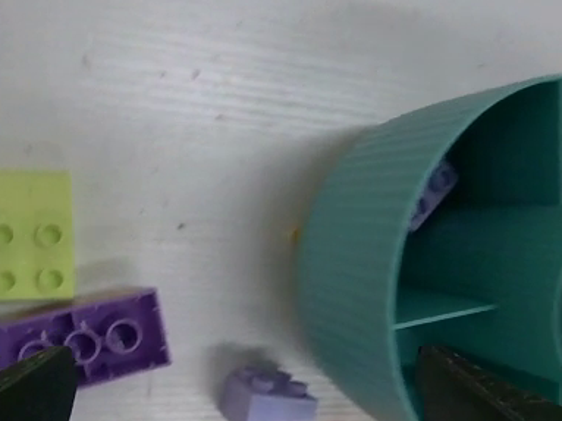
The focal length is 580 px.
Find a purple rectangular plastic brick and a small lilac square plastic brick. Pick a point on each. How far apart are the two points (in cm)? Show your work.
Purple rectangular plastic brick: pixel (115, 338), depth ≈ 22.3 cm
Small lilac square plastic brick: pixel (264, 404), depth ≈ 23.5 cm
Offset across the image ≈ 6.4 cm
Depth offset = 23.5 − 22.3 = 1.2 cm
Distance = √(offset across the image² + depth offset²) = √(6.4² + 1.2²) = 6.5 cm
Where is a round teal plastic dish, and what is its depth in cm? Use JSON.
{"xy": [550, 269], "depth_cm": 17.5}
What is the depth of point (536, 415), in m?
0.094
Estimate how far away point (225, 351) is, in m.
0.259
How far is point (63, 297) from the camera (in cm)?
21.0
